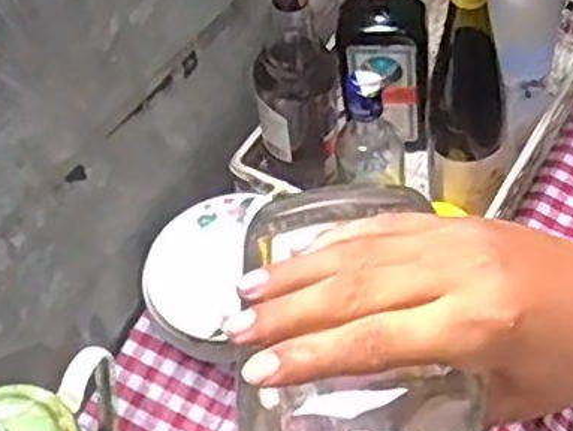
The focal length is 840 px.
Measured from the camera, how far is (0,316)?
0.69 m

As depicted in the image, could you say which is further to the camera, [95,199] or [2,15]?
[95,199]

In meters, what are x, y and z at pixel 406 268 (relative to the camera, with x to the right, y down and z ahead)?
(0.044, 0.019, 0.306)

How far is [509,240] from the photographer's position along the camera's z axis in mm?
318

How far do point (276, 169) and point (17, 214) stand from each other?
26.3cm

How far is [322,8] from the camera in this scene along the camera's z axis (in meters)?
0.92

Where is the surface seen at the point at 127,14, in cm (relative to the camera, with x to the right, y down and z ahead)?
(-12.2, -15.7, 66.2)

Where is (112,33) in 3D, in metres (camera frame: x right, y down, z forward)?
(-0.133, -0.140, 0.659)

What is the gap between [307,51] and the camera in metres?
0.72

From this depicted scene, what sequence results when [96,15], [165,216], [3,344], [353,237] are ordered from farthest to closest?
[165,216] > [3,344] > [96,15] > [353,237]

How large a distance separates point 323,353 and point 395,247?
0.05 metres

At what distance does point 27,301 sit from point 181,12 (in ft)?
0.87

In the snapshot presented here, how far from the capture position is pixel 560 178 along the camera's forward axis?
2.824 feet

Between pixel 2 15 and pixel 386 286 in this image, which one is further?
pixel 2 15

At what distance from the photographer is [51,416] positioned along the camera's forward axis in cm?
59.9

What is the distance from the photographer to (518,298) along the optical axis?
295mm

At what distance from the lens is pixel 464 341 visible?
0.29m

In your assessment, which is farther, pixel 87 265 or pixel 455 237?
pixel 87 265

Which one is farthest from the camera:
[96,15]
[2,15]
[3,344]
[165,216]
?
[165,216]

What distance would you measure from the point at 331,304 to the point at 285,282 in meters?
0.03

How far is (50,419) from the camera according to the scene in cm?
59.7

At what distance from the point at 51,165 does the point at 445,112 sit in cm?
33.8

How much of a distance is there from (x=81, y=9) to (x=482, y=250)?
41.4 centimetres
